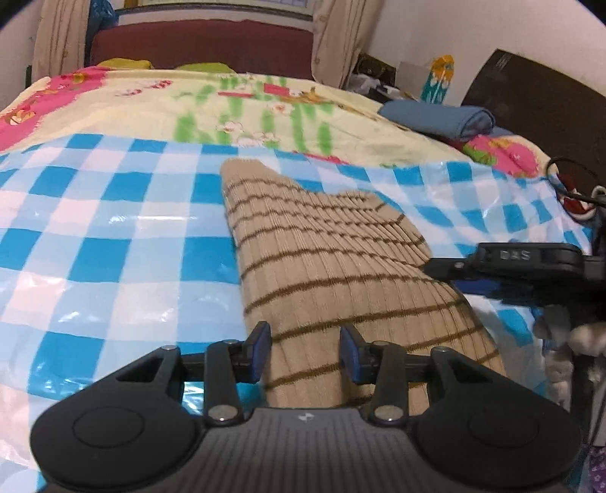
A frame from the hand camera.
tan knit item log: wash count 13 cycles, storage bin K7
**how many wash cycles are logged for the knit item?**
13 cycles

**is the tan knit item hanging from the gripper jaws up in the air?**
No, it's lying on the sheet

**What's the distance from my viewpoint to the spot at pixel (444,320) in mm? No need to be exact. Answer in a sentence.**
Its depth is about 187 mm.

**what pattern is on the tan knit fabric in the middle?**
Dark brown stripes

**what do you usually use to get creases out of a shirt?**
An iron

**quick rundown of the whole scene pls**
A tan knit item lies on a checked plastic sheet, with black gripper jaws in front of it at the bottom of the frame. A second black device and a gloved hand come in from the right. Behind is a bed with a floral sheet, a folded blue-grey cloth, and curtains by a window.

